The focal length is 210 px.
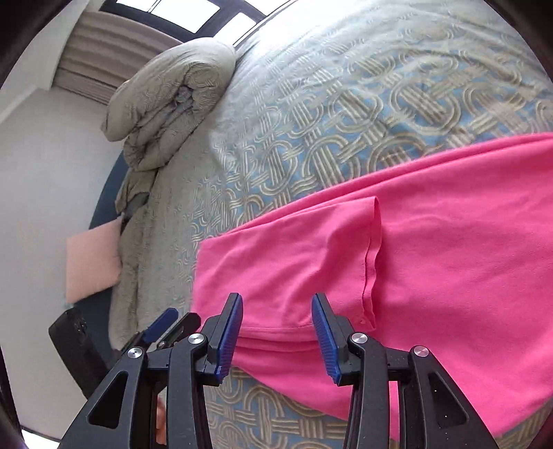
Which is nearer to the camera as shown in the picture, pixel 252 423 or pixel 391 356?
pixel 391 356

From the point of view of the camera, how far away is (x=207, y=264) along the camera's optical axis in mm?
267

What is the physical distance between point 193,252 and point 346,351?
0.335 metres

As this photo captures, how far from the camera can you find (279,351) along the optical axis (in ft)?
0.551

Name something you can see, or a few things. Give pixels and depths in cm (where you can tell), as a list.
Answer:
- pink pillow (91, 266)
- pants (432, 262): 10.8 cm

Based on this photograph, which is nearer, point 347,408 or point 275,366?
point 347,408

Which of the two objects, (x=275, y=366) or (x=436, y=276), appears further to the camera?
(x=275, y=366)

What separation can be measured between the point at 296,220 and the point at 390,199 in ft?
0.262

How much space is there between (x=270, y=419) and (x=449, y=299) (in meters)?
0.201

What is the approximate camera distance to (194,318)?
0.193 meters

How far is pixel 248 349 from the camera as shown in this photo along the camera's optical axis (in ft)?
0.618

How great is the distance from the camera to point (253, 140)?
32.2 centimetres

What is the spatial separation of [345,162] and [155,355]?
202 millimetres

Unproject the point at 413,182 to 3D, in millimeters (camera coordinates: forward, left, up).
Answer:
(125, -97, 42)

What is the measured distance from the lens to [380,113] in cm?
16.4

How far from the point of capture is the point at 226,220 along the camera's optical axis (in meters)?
0.304

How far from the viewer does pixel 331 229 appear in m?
0.150

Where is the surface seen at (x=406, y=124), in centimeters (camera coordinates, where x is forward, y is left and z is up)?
(14.4, -11.6, 10.6)
